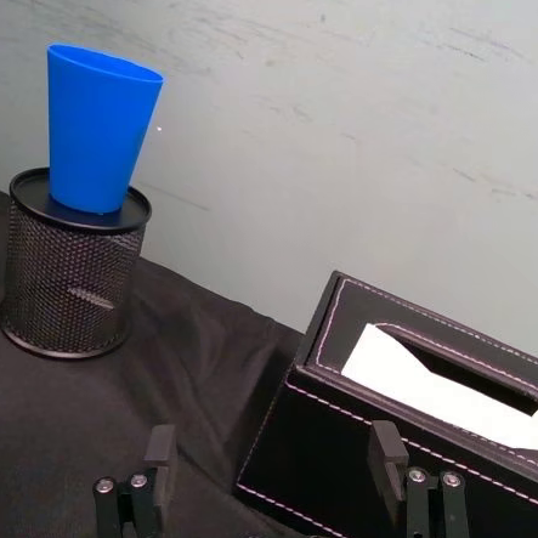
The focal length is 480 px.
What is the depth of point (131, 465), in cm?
25.8
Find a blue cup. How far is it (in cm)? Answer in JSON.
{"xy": [102, 97], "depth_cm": 24.3}
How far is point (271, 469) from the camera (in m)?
0.245
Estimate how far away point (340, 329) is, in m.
0.263
